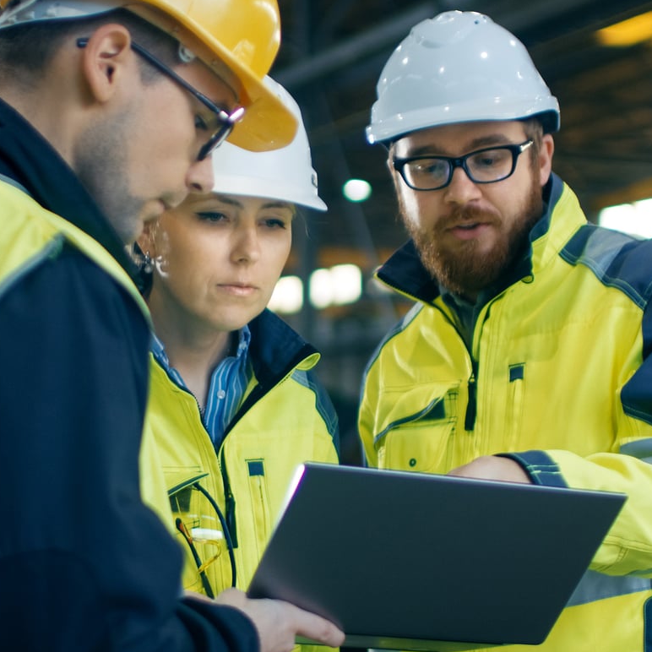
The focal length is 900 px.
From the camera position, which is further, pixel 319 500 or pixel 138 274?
pixel 138 274

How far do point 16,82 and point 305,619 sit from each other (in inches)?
36.6

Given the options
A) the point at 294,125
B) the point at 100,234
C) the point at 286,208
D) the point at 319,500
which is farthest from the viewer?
the point at 286,208

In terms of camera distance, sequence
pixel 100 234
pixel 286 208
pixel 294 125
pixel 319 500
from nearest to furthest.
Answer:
pixel 100 234 < pixel 319 500 < pixel 294 125 < pixel 286 208

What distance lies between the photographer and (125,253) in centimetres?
117

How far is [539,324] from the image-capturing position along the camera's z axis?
2.10 meters

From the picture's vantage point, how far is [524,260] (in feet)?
6.84

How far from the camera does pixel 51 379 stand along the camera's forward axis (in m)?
0.92

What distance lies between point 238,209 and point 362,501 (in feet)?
3.09

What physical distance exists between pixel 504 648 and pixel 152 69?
139 centimetres

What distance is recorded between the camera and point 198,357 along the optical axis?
7.04ft

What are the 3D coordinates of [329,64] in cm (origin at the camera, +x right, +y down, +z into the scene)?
(3, -218, 751)

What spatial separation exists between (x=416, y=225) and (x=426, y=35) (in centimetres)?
51

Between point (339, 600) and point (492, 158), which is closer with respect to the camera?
point (339, 600)

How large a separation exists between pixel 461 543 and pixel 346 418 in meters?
8.02

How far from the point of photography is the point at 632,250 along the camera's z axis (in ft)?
6.65

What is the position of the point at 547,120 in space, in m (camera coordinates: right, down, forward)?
(0.60, -0.55, 2.42)

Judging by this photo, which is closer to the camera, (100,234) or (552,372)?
(100,234)

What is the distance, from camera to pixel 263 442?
79.6 inches

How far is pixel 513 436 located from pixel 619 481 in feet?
1.30

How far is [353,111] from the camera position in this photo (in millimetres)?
9981

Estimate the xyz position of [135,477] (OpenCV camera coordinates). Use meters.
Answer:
(-0.21, 0.17, 0.99)

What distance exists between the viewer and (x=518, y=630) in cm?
163
